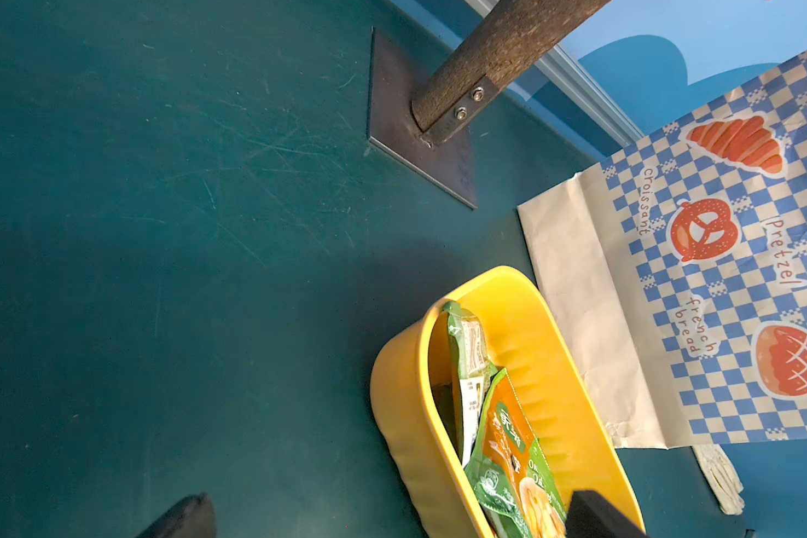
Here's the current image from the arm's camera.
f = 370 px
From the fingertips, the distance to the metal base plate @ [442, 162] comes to 30.4 centimeters.
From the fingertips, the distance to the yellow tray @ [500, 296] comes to 19.7 centimeters.
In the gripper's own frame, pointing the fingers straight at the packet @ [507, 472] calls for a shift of 6.3 centimeters right and 9.3 centimeters down.
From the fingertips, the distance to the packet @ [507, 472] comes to 13.6 centimeters.
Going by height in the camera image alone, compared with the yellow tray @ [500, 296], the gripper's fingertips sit lower.
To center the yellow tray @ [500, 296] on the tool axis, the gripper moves 7.9 centimeters right and 4.4 centimeters down.
